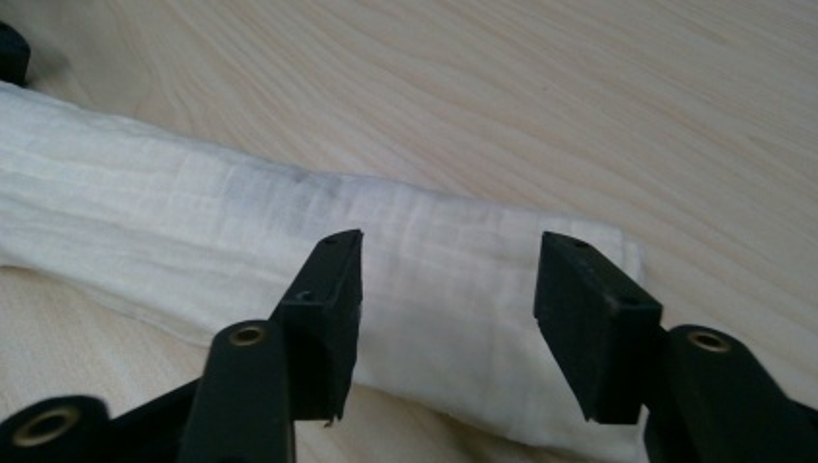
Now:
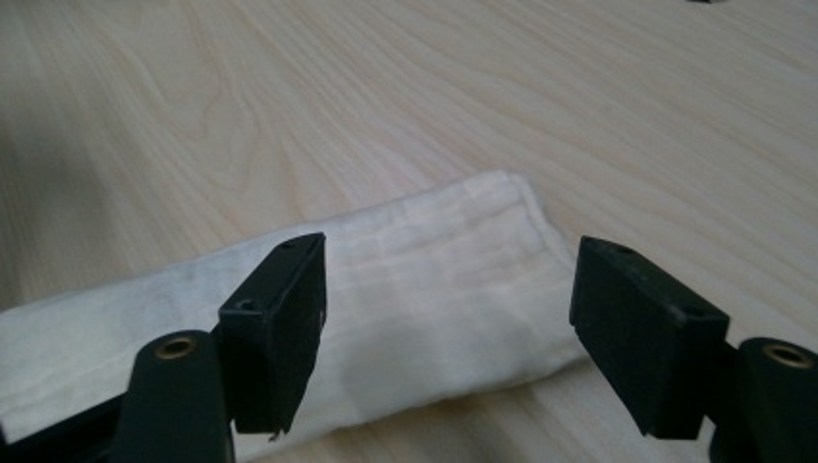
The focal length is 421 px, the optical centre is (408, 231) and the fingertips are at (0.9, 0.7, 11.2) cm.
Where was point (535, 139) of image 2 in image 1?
[474, 122]
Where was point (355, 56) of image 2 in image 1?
[293, 49]
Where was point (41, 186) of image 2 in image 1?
out of view
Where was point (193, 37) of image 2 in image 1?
[122, 36]
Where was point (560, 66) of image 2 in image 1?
[497, 50]
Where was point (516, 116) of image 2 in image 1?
[454, 101]
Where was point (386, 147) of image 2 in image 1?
[325, 138]
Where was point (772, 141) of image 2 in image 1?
[699, 113]
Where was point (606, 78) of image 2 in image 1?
[542, 59]
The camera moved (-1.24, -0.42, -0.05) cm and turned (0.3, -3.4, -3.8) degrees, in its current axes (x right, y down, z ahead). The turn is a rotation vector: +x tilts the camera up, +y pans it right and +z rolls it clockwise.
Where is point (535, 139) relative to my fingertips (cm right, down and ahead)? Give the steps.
Same point in image 1: (474, 122)
Lens distortion: small
Without the rotation = (474, 122) rotated by (-0.3, 3.4, 3.8) degrees = (507, 129)
Parallax in x = 507 - 535 = -28 px
Pixels from centre = 507 - 408 = 99 px
Depth = (focal length · move right - pixels from centre · move ahead) / parallax = (421 · (-1.24) - 99 · (-0.05)) / (-28) = (-522.04 - (-4.95)) / (-28) = -517.09 / (-28) = 18.5 cm
Right of the camera = (x - centre x) · depth / focal length = (535 - 408) · 18.5 / 421 = 5.6 cm
Down from the camera = (y - centre y) · depth / focal length = (139 - 231) · 18.5 / 421 = -4.0 cm
Offset = (right, down, depth) - fingertips = (5.6, -4.0, 18.5) - (0.9, 0.7, 11.2) = (4.7, -4.7, 7.3) cm
Would the fingertips close on that exact spot? no
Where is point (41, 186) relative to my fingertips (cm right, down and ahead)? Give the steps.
Same point in image 1: out of view, so can't triangulate
Estimated depth ≈ 17.6 cm
Right of the camera ≈ -15.5 cm
Down from the camera ≈ -1.9 cm
Offset = (right, down, depth) - fingertips = (-15.5, -1.9, 17.6) - (0.9, 0.7, 11.2) = (-16.4, -2.6, 6.4) cm
Would the fingertips close on that exact spot? no
